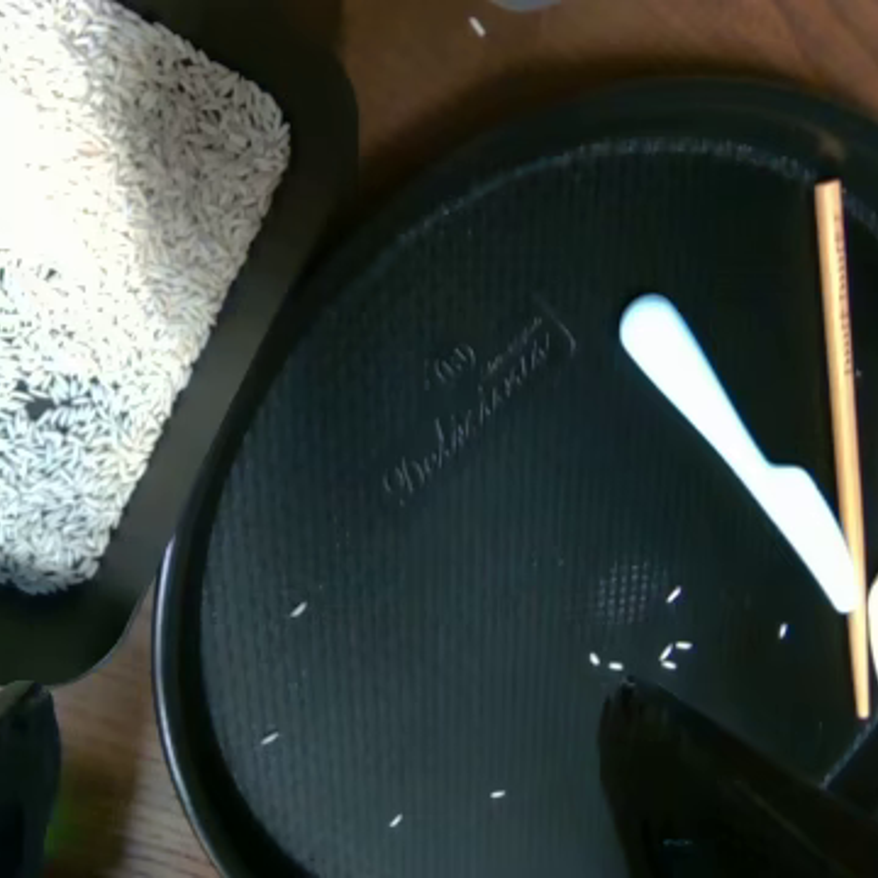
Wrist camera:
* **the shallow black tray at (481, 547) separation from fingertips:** 196 mm
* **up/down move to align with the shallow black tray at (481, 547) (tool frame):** down: 86 mm
